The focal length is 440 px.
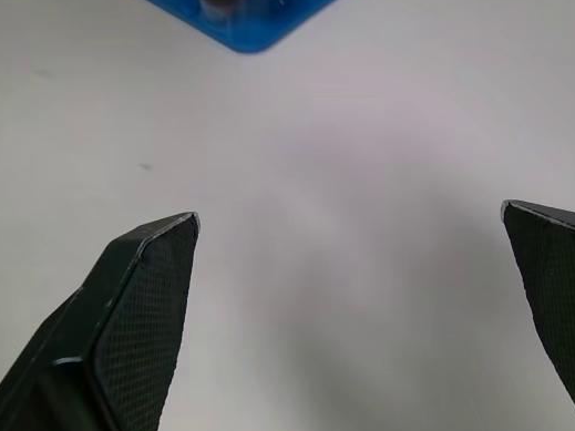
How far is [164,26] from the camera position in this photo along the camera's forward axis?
0.869 ft

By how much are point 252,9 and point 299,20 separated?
0.105 ft

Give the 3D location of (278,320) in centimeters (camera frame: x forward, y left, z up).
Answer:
(15.5, 0.3, -3.7)

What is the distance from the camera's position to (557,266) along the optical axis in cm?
7.8

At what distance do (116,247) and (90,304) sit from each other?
0.040ft

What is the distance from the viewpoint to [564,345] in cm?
7.7

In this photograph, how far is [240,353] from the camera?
0.476ft

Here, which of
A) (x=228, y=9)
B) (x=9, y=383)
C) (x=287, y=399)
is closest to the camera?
(x=9, y=383)

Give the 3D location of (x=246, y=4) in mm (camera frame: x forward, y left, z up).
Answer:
(242, 23, 119)

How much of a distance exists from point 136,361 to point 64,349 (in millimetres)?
13

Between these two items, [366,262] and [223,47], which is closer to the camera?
[366,262]

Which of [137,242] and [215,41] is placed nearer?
[137,242]

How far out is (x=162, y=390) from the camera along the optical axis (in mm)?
79

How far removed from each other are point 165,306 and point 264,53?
20.4 centimetres

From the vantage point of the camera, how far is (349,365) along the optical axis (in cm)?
14.9

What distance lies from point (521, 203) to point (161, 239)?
0.250 ft

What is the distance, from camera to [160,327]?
7.8 centimetres

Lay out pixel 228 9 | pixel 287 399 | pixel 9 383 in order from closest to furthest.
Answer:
pixel 9 383, pixel 287 399, pixel 228 9

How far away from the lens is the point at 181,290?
90 millimetres

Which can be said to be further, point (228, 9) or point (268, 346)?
point (228, 9)

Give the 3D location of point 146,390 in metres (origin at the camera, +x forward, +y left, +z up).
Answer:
(0.072, 0.023, -0.028)

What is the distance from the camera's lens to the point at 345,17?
0.27 meters
